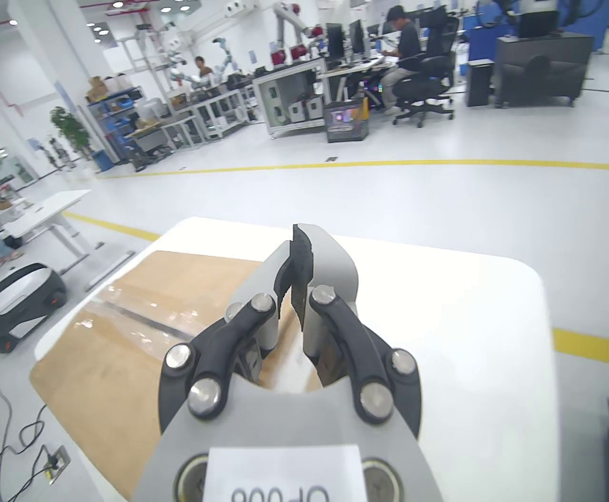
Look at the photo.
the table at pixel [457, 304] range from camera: 1.1ft
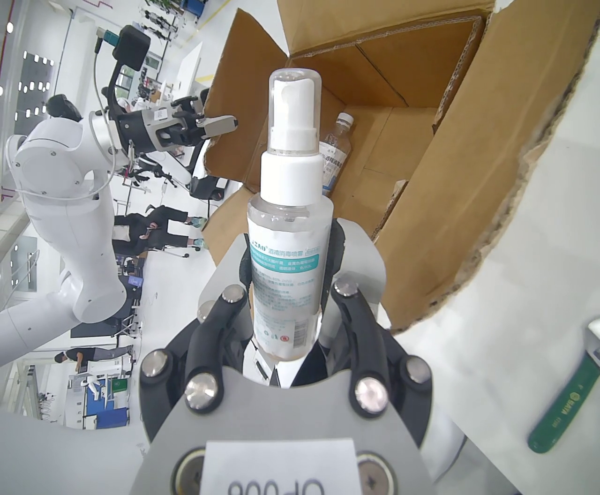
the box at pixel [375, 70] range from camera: 1.0ft
